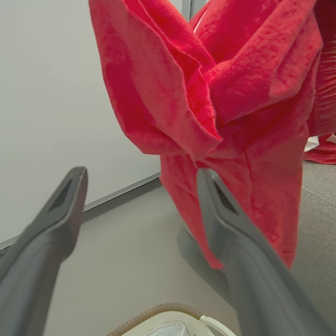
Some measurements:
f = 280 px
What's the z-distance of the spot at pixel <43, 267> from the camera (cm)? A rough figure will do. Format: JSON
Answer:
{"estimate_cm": 7}
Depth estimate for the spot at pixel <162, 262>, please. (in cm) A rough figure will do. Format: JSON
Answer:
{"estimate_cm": 70}
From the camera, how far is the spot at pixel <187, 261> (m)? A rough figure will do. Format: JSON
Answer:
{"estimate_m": 0.71}
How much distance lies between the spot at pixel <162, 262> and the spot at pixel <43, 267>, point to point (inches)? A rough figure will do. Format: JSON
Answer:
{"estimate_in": 26}
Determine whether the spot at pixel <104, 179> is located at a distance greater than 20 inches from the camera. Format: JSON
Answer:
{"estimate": true}
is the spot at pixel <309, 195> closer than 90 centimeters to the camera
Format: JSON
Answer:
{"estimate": true}
